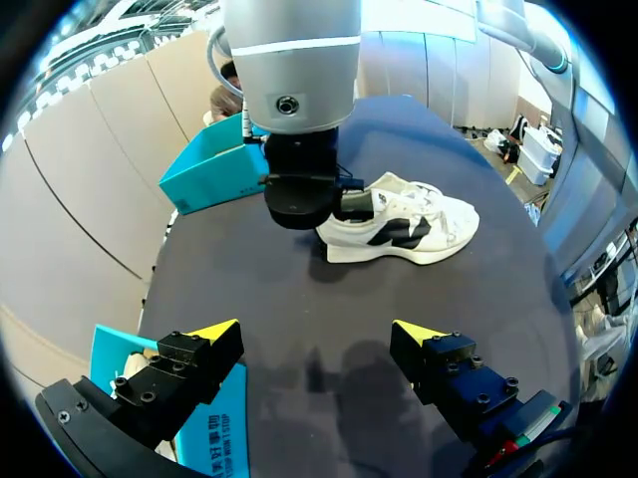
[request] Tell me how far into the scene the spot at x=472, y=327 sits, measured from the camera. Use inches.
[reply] Depth: 9.3 inches.
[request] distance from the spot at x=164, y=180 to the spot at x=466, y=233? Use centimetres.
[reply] Best guess: 69.9 centimetres.
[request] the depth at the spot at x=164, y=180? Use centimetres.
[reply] It's 44.7 centimetres away.
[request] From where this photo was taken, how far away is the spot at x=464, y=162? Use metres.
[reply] Roughly 0.443 metres.
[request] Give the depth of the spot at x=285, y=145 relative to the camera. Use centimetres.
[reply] About 17.5 centimetres.
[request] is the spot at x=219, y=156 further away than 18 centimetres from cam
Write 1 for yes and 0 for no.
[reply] 1
